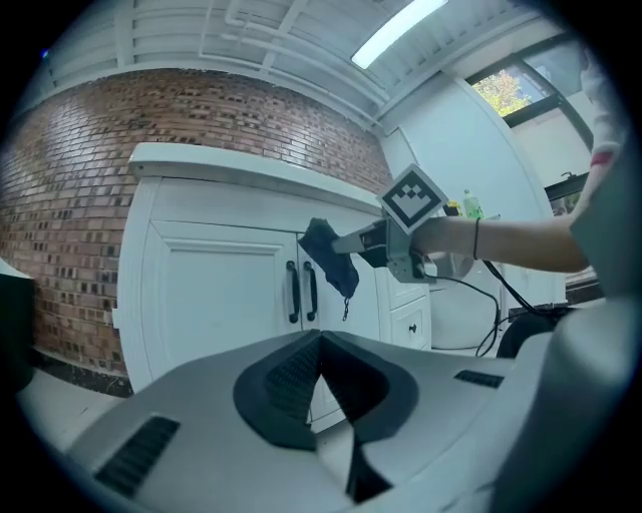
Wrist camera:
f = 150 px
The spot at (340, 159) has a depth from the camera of 130.3 cm.
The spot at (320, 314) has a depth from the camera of 33.7 cm.
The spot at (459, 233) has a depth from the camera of 15.0 cm.
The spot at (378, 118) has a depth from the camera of 180.5 cm.
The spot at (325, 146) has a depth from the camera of 123.5 cm.
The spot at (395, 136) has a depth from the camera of 169.3 cm.
